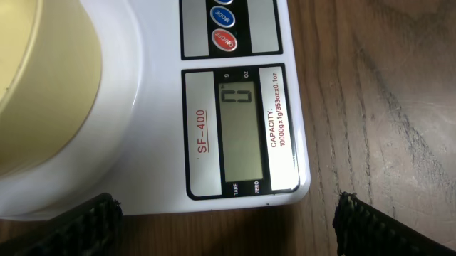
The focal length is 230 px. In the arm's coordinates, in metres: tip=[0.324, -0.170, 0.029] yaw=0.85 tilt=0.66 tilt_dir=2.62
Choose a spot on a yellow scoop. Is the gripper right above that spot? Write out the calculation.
Yellow scoop: at (50, 43)
Spot straight below the gripper: (232, 203)
Gap right in the image ≈ -0.053 m
Gap up in the image ≈ 0.056 m
Image right, in the arm's axes = (cos(yaw), sin(yaw)) = (cos(0.85), sin(0.85)) = (0.660, 0.751)
Image up, in the arm's axes = (-sin(yaw), cos(yaw)) = (-0.751, 0.660)
Move = gap right · image right + gap up · image up = -0.053 · (0.660, 0.751) + 0.056 · (-0.751, 0.660) = (-0.077, -0.003) m
Target = tip + move = (0.324, -0.170) + (-0.077, -0.003) = (0.247, -0.173) m
Length of the move = √((-0.077)² + (-0.003)²) = 0.077 m
Lined up (within 0.02 m)? 0.077 ≥ 0.02, so no
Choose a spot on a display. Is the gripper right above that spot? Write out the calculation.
Display: at (236, 92)
Spot straight below the gripper: (232, 203)
Gap right in the image ≈ 0.002 m
Gap up in the image ≈ 0.057 m
Image right, in the arm's axes = (cos(yaw), sin(yaw)) = (cos(0.85), sin(0.85)) = (0.660, 0.751)
Image up, in the arm's axes = (-sin(yaw), cos(yaw)) = (-0.751, 0.660)
Move = gap right · image right + gap up · image up = 0.002 · (0.660, 0.751) + 0.057 · (-0.751, 0.660) = (-0.041, 0.039) m
Target = tip + move = (0.324, -0.170) + (-0.041, 0.039) = (0.283, -0.131) m
Length of the move = √((-0.041)² + 0.039²) = 0.057 m
Lined up (within 0.02 m)? 0.057 ≥ 0.02, so no
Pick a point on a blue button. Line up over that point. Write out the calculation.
Blue button: at (222, 16)
Spot straight below the gripper: (232, 203)
Gap right in the image ≈ -0.007 m
Gap up in the image ≈ 0.103 m
Image right, in the arm's axes = (cos(yaw), sin(yaw)) = (cos(0.85), sin(0.85)) = (0.660, 0.751)
Image up, in the arm's axes = (-sin(yaw), cos(yaw)) = (-0.751, 0.660)
Move = gap right · image right + gap up · image up = -0.007 · (0.660, 0.751) + 0.103 · (-0.751, 0.660) = (-0.082, 0.063) m
Target = tip + move = (0.324, -0.170) + (-0.082, 0.063) = (0.242, -0.107) m
Length of the move = √((-0.082)² + 0.063²) = 0.103 m
Lined up already (within 0.02 m)? 0.103 ≥ 0.02, so no
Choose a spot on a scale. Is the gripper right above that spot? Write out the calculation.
Scale: at (187, 144)
Spot straight below the gripper: (232, 203)
Gap right in the image ≈ -0.024 m
Gap up in the image ≈ 0.028 m
Image right, in the arm's axes = (cos(yaw), sin(yaw)) = (cos(0.85), sin(0.85)) = (0.660, 0.751)
Image up, in the arm's axes = (-sin(yaw), cos(yaw)) = (-0.751, 0.660)
Move = gap right · image right + gap up · image up = -0.024 · (0.660, 0.751) + 0.028 · (-0.751, 0.660) = (-0.037, 0.000) m
Target = tip + move = (0.324, -0.170) + (-0.037, 0.000) = (0.287, -0.170) m
Length of the move = √((-0.037)² + 0.000²) = 0.037 m
Lined up (within 0.02 m)? 0.037 ≥ 0.02, so no
